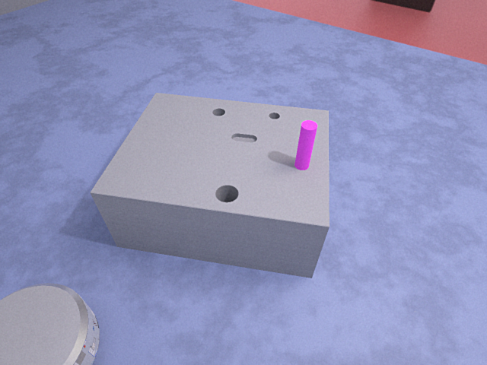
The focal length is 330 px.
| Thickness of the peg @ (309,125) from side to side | 12 millimetres |
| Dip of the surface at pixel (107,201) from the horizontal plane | 90 degrees |
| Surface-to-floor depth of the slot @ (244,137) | 4 millimetres |
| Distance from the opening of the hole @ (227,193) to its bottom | 20 millimetres |
